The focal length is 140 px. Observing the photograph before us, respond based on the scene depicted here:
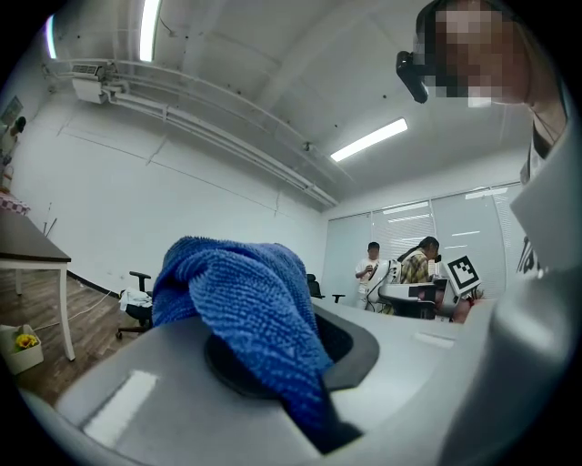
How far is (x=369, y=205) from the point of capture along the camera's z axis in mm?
2688

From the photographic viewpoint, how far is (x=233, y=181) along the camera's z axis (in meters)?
2.37

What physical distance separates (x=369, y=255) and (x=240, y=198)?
248.8 centimetres

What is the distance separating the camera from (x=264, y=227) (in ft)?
8.65

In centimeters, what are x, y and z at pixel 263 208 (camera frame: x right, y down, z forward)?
(-49.4, -43.0, 267.9)

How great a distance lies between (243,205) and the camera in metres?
2.44

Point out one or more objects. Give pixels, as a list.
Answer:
- cloth (241, 309)

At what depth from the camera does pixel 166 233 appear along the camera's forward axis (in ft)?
5.36

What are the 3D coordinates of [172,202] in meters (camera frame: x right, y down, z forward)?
(-1.773, -0.429, 1.717)

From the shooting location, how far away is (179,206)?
1783 mm

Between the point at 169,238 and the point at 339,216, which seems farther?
the point at 339,216

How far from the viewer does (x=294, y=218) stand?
3.13m

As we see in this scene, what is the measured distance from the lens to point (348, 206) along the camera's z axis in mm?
3110

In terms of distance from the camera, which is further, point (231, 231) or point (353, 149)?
point (231, 231)

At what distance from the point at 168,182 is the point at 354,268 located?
12.216 ft

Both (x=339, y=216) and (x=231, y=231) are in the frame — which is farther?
(x=339, y=216)

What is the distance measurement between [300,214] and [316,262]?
1.27 m

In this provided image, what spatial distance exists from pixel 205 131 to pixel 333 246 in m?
3.42
